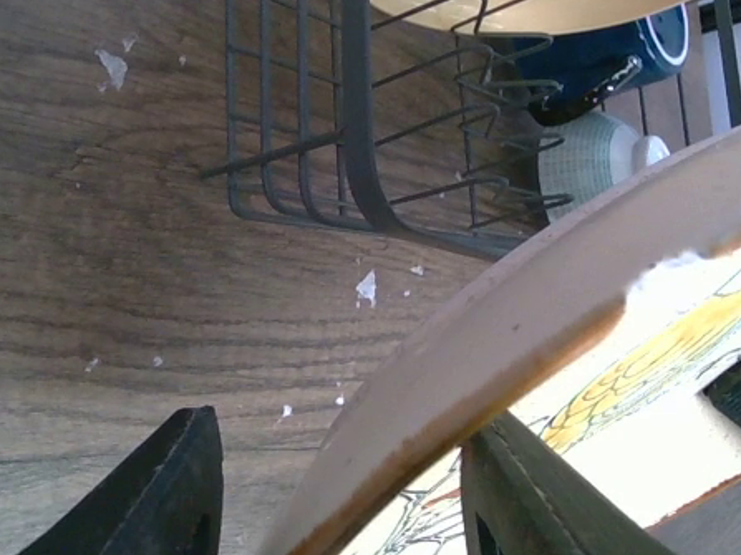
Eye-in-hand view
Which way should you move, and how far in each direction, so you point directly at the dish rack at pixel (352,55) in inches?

right by 0.1 inches and up by 1.3 inches

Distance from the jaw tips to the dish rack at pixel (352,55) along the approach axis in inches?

around 4.5 inches

